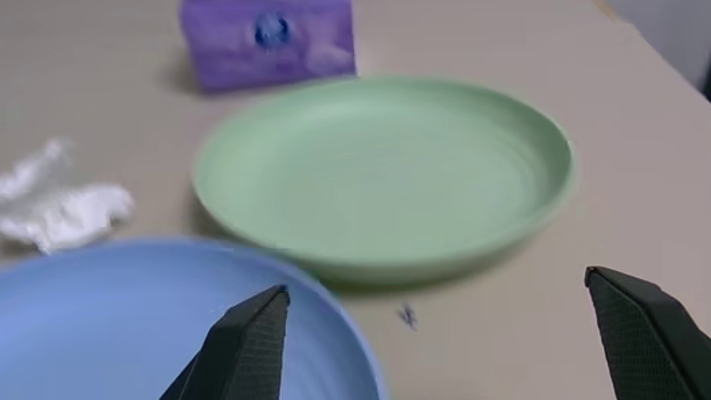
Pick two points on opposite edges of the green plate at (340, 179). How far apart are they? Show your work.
Real size ≈ 18.4 cm
Edges: (195, 179), (573, 179)
Size in the image = 573 - 195 = 378 px
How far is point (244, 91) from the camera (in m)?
0.39
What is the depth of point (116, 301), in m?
0.22
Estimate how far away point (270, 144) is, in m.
0.32
